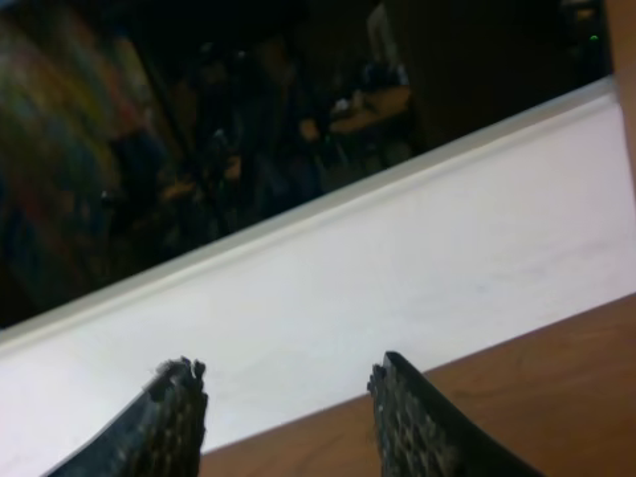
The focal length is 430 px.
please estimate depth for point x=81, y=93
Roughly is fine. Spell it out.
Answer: Six hundred forty-seven millimetres
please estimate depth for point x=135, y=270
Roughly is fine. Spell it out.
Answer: Seven hundred fifty-four millimetres
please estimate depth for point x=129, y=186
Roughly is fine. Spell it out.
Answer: Seven hundred six millimetres
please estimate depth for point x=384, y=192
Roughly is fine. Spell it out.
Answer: Six hundred eighty-five millimetres
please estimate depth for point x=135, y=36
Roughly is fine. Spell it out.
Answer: Six hundred thirty-five millimetres
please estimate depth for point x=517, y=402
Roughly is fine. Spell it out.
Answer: Seven hundred nine millimetres
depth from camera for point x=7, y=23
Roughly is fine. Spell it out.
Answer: Five hundred ninety-six millimetres
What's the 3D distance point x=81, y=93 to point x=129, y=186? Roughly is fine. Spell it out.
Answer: One hundred sixty-three millimetres
